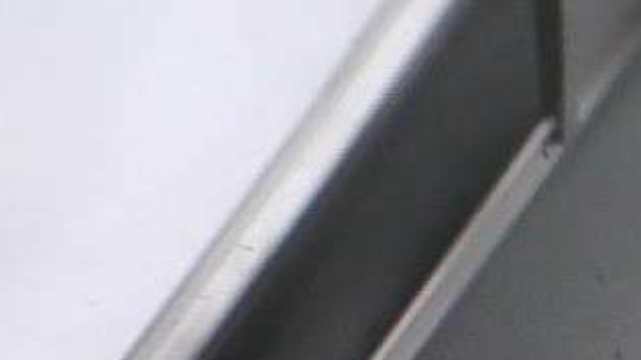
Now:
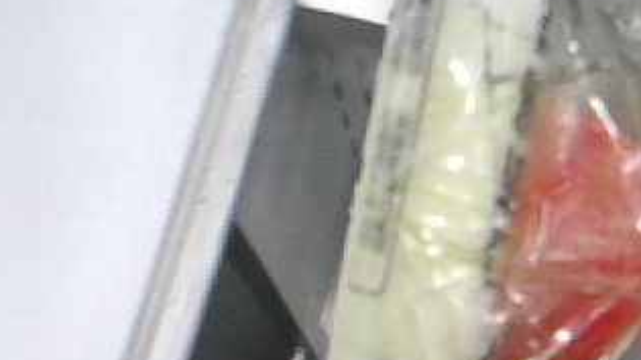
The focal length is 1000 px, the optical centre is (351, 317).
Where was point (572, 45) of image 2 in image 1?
moved
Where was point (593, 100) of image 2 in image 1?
out of view
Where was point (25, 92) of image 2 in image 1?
out of view
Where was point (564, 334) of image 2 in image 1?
moved
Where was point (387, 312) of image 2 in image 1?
out of view
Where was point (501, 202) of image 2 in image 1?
out of view
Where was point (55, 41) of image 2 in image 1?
out of view
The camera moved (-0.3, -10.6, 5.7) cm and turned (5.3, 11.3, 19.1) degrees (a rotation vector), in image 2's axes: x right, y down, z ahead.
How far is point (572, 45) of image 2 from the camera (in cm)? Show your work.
Same point in image 1: it moved, so can't triangulate
Depth by eye ≈ 9.9 cm
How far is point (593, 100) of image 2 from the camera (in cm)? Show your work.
Same point in image 1: out of view, so can't triangulate
Depth by eye ≈ 10.1 cm
